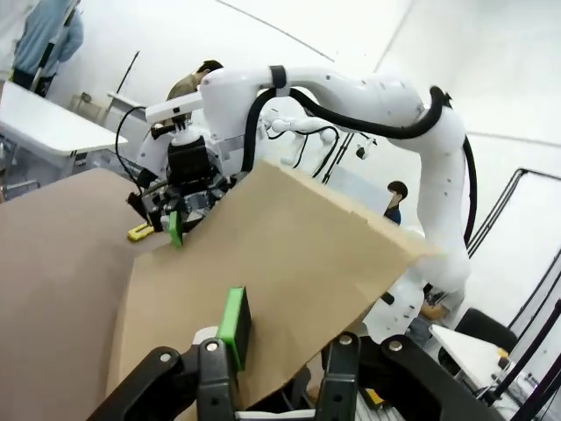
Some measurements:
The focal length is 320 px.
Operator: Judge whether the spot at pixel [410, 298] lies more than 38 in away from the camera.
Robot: No.
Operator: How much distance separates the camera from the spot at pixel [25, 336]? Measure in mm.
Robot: About 215 mm.
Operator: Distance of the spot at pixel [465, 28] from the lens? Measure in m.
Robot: About 3.577 m.
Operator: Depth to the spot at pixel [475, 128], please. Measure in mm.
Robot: About 3188 mm.
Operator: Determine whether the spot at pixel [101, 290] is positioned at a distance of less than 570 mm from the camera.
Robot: Yes.
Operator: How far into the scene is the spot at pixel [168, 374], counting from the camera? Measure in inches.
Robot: About 3.7 in.
